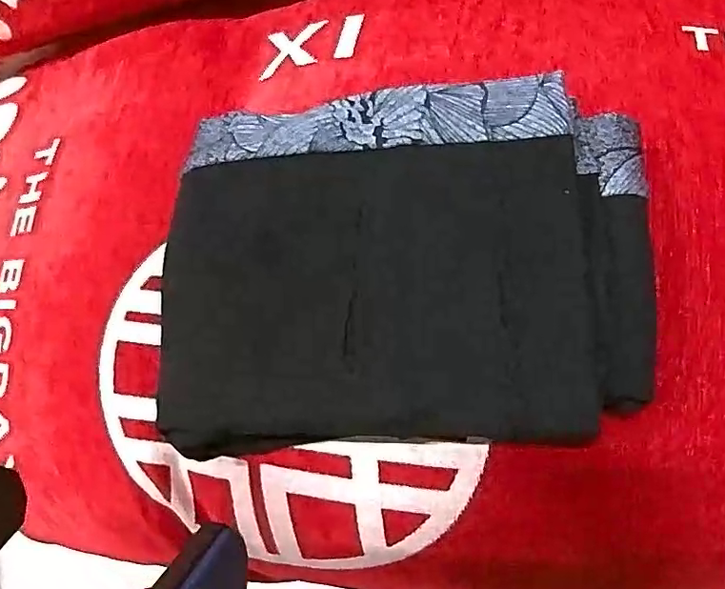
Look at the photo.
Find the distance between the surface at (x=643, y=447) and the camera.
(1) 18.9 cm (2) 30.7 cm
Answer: (2) 30.7 cm
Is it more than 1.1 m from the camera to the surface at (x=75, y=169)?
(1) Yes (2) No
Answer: (2) No
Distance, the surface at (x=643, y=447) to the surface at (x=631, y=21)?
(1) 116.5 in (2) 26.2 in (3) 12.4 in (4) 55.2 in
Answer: (3) 12.4 in
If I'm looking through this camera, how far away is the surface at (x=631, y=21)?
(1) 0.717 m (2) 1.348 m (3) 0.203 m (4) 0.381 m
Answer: (4) 0.381 m
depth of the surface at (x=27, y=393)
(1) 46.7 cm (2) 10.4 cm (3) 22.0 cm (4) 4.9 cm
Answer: (1) 46.7 cm
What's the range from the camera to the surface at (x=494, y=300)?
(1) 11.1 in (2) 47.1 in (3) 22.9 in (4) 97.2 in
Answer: (1) 11.1 in
